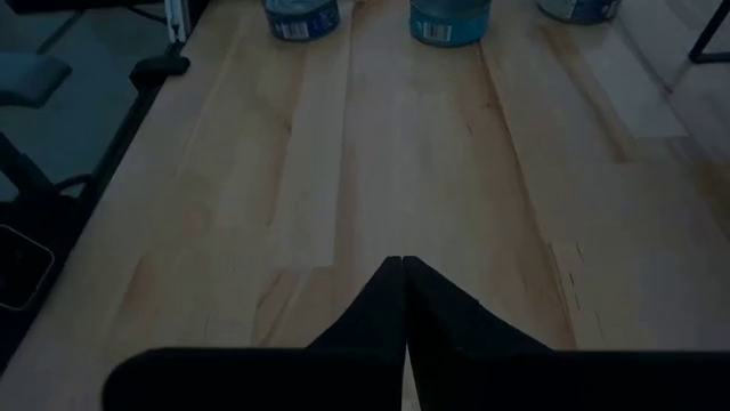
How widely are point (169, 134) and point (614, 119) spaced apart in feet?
1.273

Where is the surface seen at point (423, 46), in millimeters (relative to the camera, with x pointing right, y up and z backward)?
(59, 171, -391)

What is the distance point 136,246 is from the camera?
0.266m

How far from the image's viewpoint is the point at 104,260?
26.0cm

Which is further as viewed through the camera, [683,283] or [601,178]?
[601,178]

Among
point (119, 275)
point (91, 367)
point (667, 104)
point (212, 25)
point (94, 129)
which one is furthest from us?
point (212, 25)

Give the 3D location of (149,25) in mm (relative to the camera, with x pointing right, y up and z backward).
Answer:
(-283, 236, -476)

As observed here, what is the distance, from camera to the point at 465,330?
0.064 meters

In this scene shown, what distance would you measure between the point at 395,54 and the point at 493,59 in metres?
0.099

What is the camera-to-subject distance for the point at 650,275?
0.222 metres

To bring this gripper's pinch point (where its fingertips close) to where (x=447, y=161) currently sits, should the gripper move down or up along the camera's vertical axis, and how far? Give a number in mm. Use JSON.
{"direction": "up", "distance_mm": 54}

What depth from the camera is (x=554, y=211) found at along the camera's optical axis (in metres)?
0.255

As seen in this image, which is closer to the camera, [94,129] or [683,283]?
[683,283]

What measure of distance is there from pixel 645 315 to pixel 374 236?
0.165 metres

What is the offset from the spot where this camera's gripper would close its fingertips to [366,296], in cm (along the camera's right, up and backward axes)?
(-1.1, 0.0, 3.2)

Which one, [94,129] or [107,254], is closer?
[107,254]

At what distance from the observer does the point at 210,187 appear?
0.964ft

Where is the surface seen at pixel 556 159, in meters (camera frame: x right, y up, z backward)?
(0.145, 0.037, -0.283)

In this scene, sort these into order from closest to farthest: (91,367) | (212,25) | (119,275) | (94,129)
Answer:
1. (91,367)
2. (119,275)
3. (94,129)
4. (212,25)

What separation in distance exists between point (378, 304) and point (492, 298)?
0.554 feet

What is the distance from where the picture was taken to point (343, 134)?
1.048 ft

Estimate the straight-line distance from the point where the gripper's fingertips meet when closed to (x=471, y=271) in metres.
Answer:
0.138

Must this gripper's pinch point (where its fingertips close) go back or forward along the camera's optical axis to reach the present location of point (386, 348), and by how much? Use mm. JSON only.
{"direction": "back", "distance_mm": 52}

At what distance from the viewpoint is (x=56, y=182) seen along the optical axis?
0.310 m

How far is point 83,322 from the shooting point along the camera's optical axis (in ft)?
0.764

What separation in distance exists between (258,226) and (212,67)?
0.230 metres

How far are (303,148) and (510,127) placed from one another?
17.4 cm
